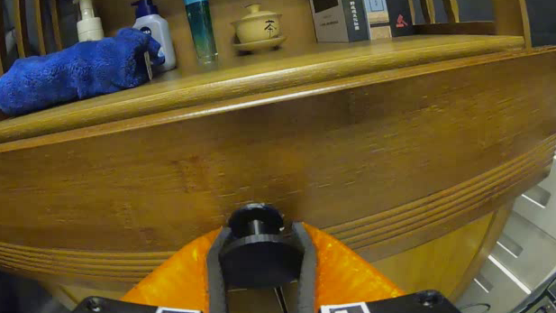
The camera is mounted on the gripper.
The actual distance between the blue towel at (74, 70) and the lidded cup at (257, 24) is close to 27.9 cm.
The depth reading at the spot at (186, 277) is 10.1 cm.
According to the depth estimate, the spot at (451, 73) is 14.7 cm from the camera.
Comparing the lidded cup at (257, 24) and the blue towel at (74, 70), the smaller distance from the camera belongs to the blue towel.
